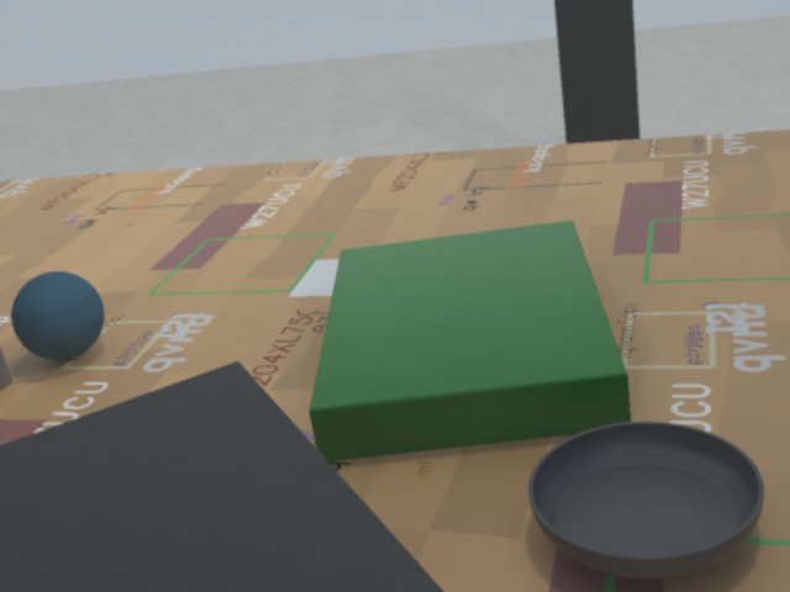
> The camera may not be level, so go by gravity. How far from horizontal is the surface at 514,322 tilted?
0 degrees
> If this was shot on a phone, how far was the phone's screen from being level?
66 degrees
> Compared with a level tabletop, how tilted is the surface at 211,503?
0 degrees
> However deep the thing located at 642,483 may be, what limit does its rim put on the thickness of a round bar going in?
68 mm
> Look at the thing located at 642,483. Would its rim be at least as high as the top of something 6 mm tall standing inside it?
Yes
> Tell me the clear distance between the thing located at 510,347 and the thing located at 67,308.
114 mm
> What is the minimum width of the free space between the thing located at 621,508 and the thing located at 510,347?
20 mm
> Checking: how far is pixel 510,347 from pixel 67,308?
213 mm
